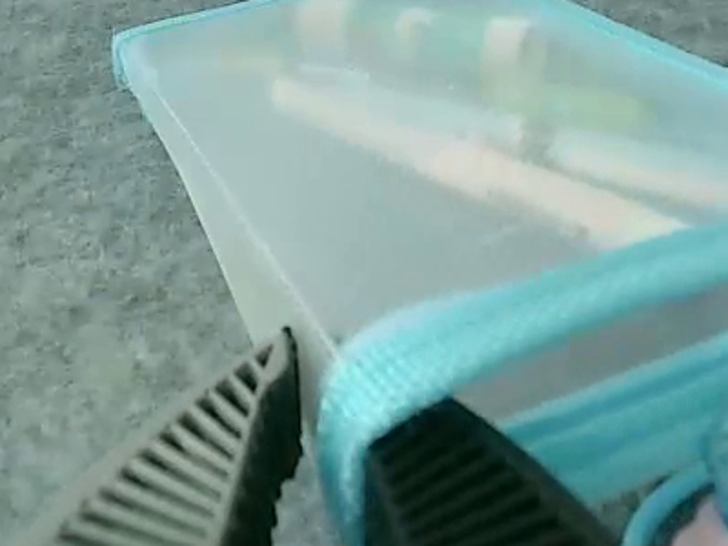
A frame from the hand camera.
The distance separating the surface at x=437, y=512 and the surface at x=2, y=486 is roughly 14.7 centimetres.
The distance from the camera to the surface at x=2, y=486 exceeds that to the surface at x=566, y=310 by 9.3 centimetres.
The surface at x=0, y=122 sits 27.5 centimetres from the camera.
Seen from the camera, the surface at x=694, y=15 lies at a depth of 27.0 centimetres.
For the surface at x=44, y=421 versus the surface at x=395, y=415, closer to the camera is the surface at x=395, y=415.
